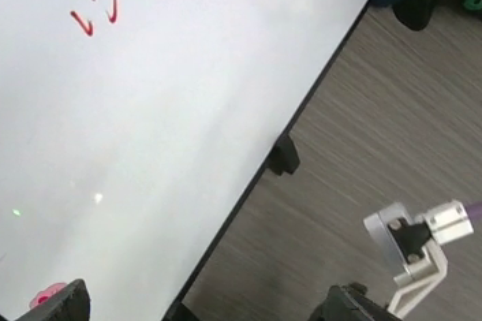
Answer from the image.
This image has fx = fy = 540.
- For the white board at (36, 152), what's the left/right correction for the gripper (cm)?
- 7.7 cm left
- How far ahead of the fingertips, along the gripper's axis, is the white board (cm)?
- 9.3 cm
